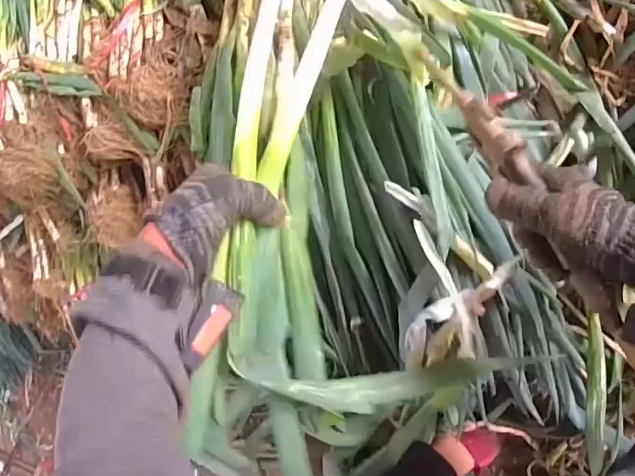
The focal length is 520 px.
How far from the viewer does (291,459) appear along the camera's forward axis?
437mm

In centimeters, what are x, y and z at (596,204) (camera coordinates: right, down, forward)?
(18.2, -2.2, 30.6)

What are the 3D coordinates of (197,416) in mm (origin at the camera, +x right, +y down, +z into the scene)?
(-105, 150, 417)

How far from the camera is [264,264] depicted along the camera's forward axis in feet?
1.419

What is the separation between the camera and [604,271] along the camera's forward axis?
31.3 cm

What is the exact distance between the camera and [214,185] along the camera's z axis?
39.1cm

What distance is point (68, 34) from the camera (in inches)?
39.30

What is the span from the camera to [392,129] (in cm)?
67.5

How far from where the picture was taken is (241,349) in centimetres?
41.9

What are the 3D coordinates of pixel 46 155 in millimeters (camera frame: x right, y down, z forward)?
(-573, -166, 974)

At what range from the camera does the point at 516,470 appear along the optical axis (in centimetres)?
80.9

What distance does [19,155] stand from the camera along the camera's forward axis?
93.2 cm
